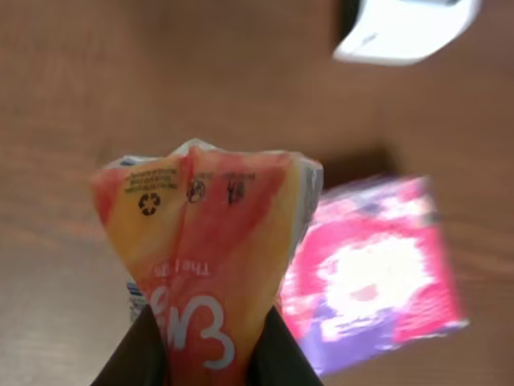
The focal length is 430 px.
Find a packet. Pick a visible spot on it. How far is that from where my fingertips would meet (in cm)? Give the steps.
Where the fingertips would meet: at (199, 327), depth ≈ 9.5 cm
Packet: at (366, 291), depth ≈ 29.9 cm
Forward = object depth - fingertip depth = 29.9 - 9.5 = 20.4 cm
Right of the fingertips ≈ 11.5 cm
Down from the fingertips ≈ 4.8 cm
Straight-line distance = sqrt(forward^2 + right^2 + down^2) = sqrt(20.4^2 + 11.5^2 + 4.8^2) = 23.9 cm
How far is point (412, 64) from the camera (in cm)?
38.2
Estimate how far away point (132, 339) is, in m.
0.075
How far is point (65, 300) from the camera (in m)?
0.321
